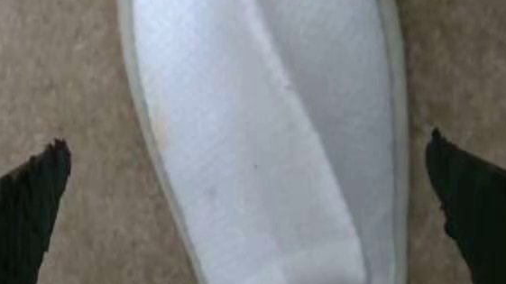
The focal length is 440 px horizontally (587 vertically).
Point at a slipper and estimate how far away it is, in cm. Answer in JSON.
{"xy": [269, 104], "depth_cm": 15.7}
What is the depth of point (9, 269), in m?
0.094
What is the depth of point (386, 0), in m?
0.174
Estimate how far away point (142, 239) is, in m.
0.234
